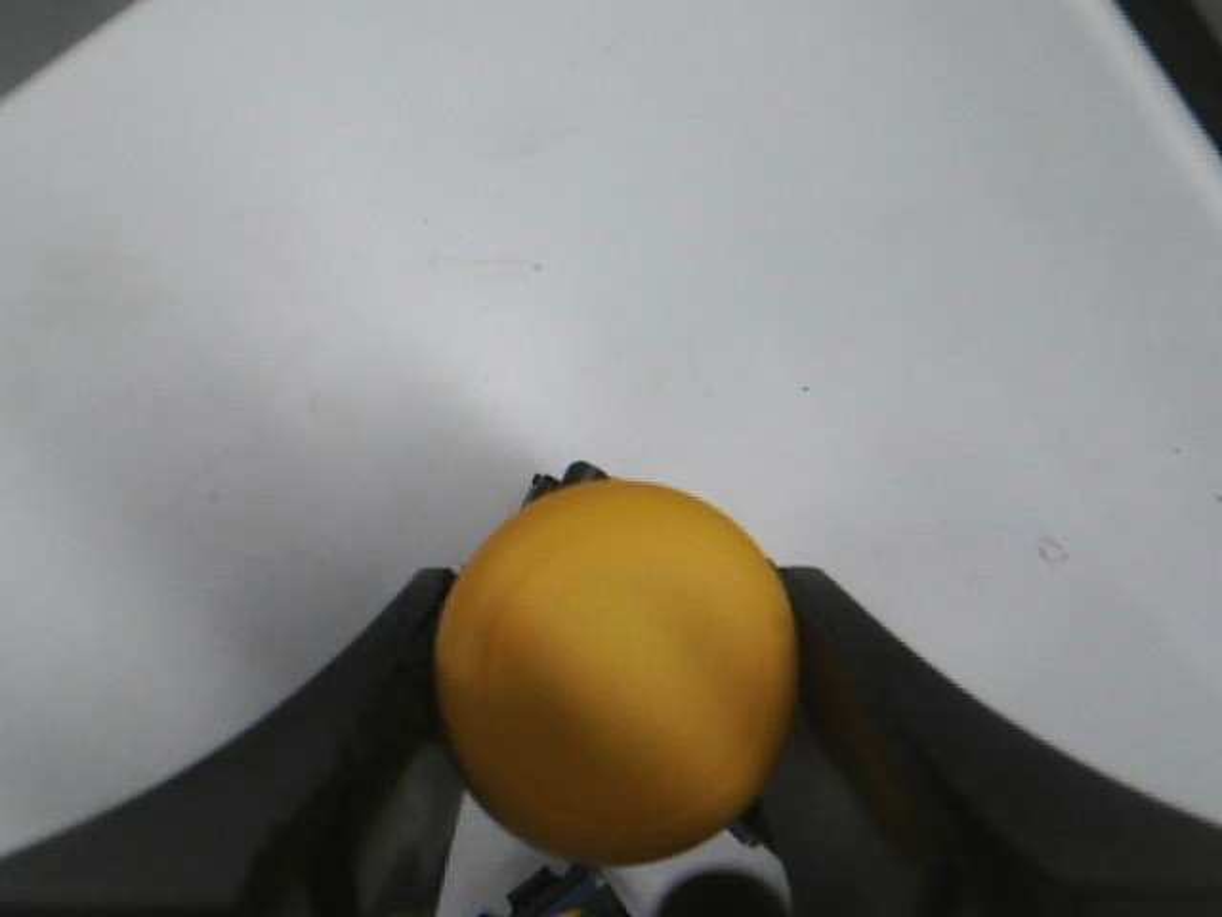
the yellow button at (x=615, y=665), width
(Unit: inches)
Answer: Around 1.5 in, I'd say.
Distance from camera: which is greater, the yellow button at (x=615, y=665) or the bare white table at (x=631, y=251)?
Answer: The bare white table.
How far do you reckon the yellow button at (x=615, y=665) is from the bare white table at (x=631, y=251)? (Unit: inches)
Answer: It's about 5.2 in.
